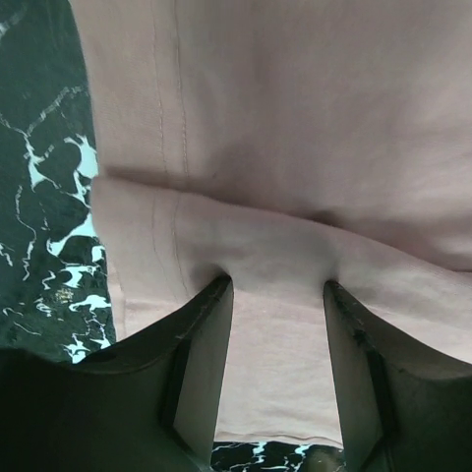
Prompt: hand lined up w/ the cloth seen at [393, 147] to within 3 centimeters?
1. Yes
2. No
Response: 2

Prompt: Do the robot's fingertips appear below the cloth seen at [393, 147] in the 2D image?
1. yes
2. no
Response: 1

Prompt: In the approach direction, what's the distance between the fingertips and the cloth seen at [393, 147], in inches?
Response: 0.5 inches

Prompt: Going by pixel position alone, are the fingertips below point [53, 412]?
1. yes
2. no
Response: 2

